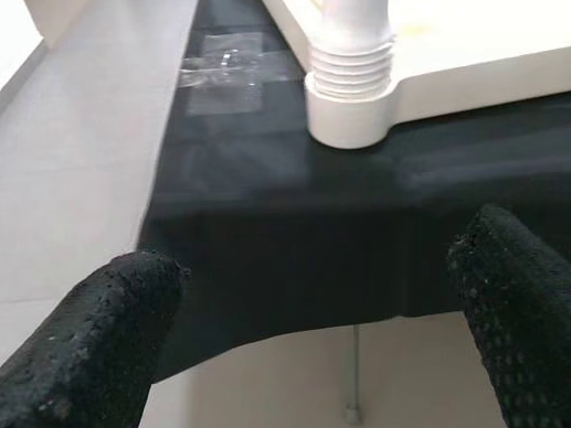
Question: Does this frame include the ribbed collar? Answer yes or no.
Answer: yes

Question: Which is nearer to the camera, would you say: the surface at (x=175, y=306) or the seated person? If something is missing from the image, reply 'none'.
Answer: none

